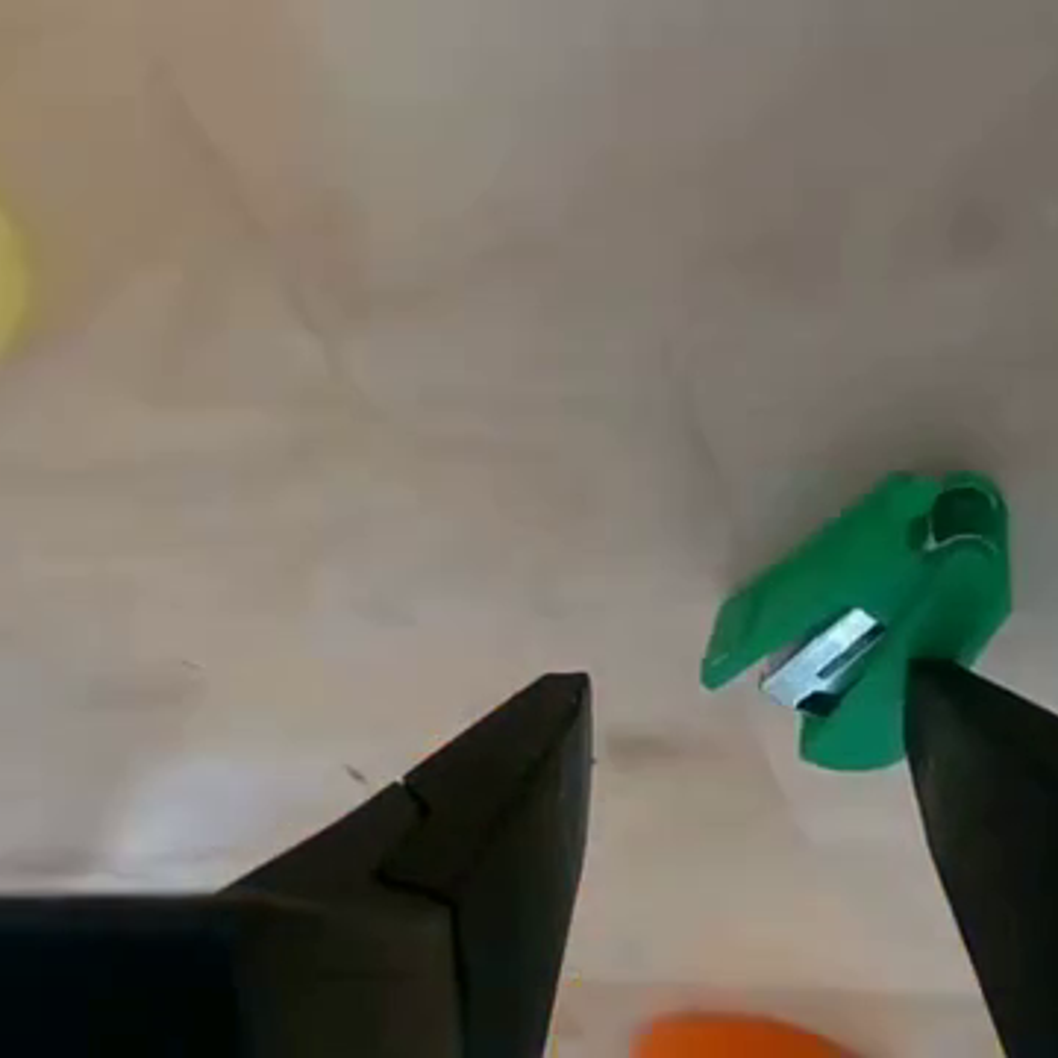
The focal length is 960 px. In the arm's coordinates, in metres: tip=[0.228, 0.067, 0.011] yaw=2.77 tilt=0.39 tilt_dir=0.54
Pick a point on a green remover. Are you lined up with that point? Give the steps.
Green remover: at (871, 621)
Spot straight below the gripper: (761, 644)
Gap right in the image ≈ 0.011 m
Gap up in the image ≈ 0.007 m
Image right, in the arm's axes = (cos(yaw), sin(yaw)) = (cos(2.77), sin(2.77)) = (-0.932, 0.363)
Image up, in the arm's axes = (-sin(yaw), cos(yaw)) = (-0.363, -0.932)
Move = gap right × image right + gap up × image up = 0.011 × (-0.932, 0.363) + 0.007 × (-0.363, -0.932) = (-0.013, -0.003) m
Goal = tip + move = (0.228, 0.067) + (-0.013, -0.003) = (0.215, 0.064) m
Length of the move = √((-0.013)² + (-0.003)²) = 0.013 m
Lined up (within 0.02 m)? 0.013 < 0.02, so yes
